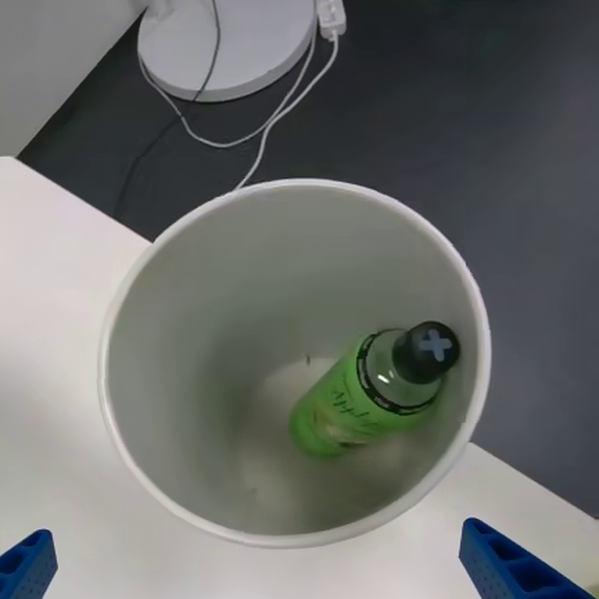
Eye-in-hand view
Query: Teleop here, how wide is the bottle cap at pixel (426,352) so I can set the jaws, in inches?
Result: 1.4 in
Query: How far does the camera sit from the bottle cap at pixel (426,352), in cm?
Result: 28.8 cm
